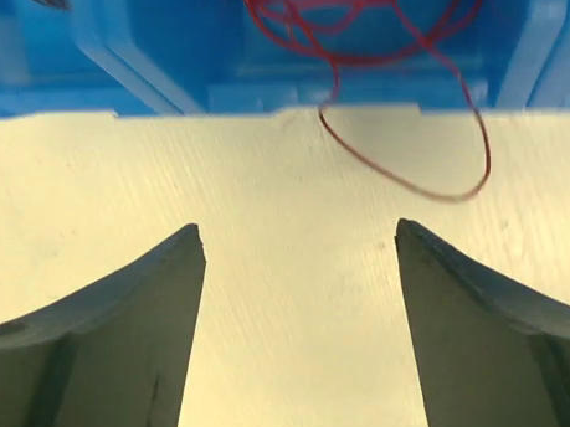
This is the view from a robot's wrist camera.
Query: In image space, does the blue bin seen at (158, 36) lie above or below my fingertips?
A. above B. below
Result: A
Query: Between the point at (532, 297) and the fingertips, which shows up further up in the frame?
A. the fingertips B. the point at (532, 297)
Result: A
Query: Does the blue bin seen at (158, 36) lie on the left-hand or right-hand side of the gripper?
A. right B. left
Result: B
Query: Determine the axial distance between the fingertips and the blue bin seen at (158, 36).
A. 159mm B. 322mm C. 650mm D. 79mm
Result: D
